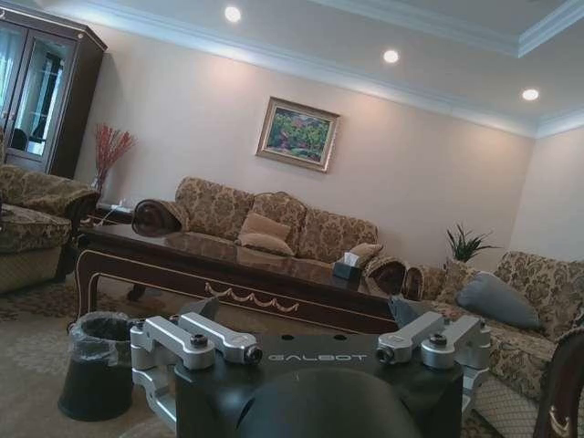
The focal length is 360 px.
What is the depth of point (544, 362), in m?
1.48
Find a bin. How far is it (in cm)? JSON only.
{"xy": [98, 365], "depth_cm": 112.0}
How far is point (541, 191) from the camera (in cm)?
376.8
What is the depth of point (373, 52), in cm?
346.4
